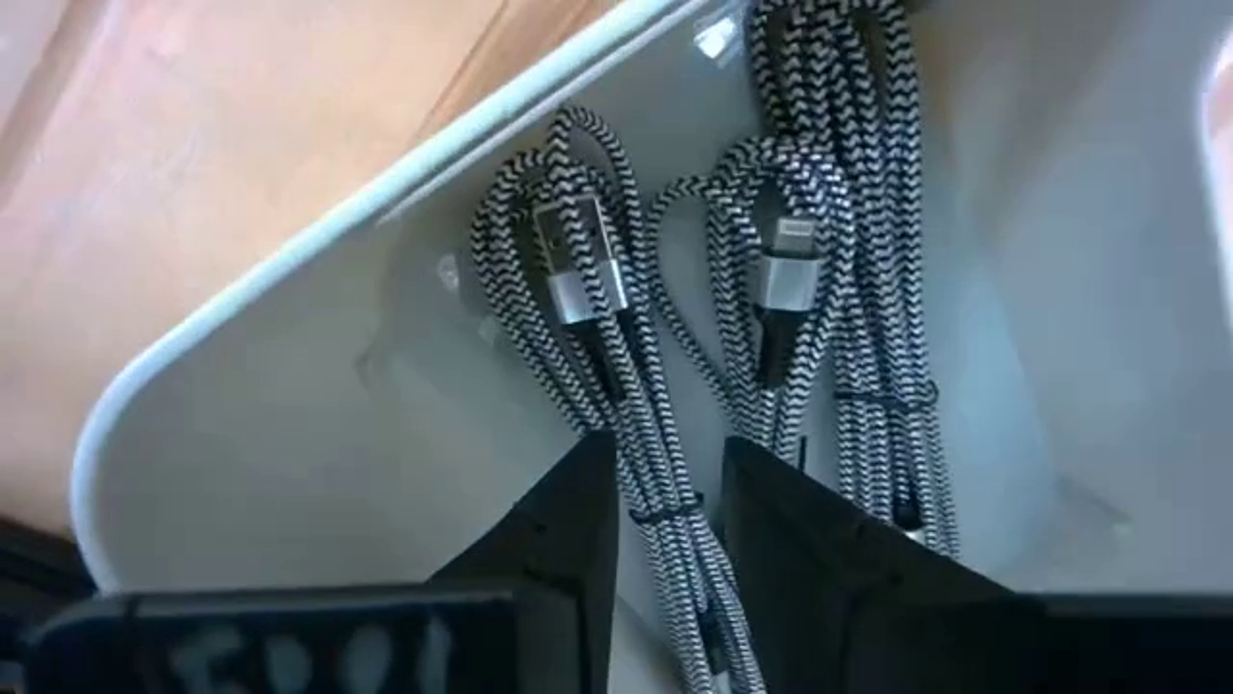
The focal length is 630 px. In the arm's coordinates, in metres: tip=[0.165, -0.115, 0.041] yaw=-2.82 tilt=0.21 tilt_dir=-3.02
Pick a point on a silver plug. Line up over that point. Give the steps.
Silver plug: pixel (573, 295)
Going straight down, the gripper lands at: (647, 402)
Offset right in the image ≈ -0.014 m
Offset up in the image ≈ 0.024 m
Image right, in the arm's axes = (cos(yaw), sin(yaw)) = (cos(-2.82), sin(-2.82)) = (-0.949, -0.316)
Image up, in the arm's axes = (-sin(yaw), cos(yaw)) = (0.316, -0.949)
Move = offset right × image right + offset up × image up = -0.014 × (-0.949, -0.316) + 0.024 × (0.316, -0.949) = (0.021, -0.018) m
Goal = tip + move = (0.165, -0.115) + (0.021, -0.018) = (0.186, -0.133) m
Distance to move = √(0.021² + (-0.018)²) = 0.028 m
Lined up already (within 0.02 m)? 0.028 ≥ 0.02, so no
